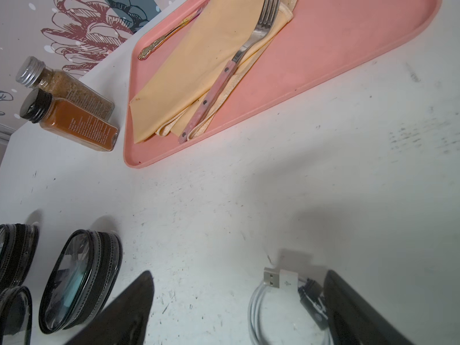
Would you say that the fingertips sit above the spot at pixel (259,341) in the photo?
Yes.
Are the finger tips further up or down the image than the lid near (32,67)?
The finger tips are further down in the image.
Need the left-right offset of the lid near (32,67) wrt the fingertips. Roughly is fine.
Something like 12 in to the left.
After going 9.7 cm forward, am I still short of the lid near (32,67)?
Yes
